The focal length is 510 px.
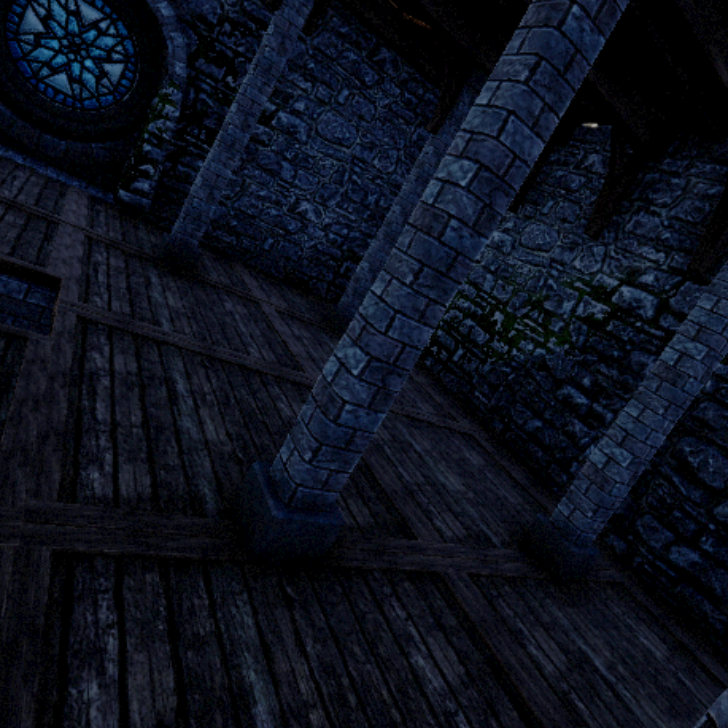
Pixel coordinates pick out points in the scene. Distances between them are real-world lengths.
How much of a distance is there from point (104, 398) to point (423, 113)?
33.6 feet

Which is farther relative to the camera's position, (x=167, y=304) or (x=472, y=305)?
(x=472, y=305)

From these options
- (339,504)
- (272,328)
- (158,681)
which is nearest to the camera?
(158,681)

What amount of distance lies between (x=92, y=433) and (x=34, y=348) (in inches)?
41.1

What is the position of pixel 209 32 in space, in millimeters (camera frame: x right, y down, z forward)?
(-2817, -6095, 9245)

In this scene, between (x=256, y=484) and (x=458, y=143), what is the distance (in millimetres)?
2427

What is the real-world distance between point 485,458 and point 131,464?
528 centimetres

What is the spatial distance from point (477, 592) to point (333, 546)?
1303 millimetres

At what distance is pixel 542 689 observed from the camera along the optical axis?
3.43 m

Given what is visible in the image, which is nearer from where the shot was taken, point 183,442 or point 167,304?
point 183,442

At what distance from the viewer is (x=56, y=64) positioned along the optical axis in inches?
376

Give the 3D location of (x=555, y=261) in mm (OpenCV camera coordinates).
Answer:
(3654, -1965, 9351)

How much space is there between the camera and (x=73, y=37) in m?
9.45

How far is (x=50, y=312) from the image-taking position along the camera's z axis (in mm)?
5600

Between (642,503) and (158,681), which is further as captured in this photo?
(642,503)

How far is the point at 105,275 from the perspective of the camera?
20.9ft

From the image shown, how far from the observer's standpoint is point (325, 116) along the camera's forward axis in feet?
35.2

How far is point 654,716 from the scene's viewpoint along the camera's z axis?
384 cm

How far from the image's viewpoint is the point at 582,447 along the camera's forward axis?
757 centimetres

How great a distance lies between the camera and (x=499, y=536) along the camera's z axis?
5.33m

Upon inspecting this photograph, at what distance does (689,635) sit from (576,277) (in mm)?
5673

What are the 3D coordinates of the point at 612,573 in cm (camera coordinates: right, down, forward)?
(292, 243, 589)

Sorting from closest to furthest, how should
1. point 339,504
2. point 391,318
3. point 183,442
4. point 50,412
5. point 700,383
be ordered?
point 391,318, point 50,412, point 183,442, point 339,504, point 700,383
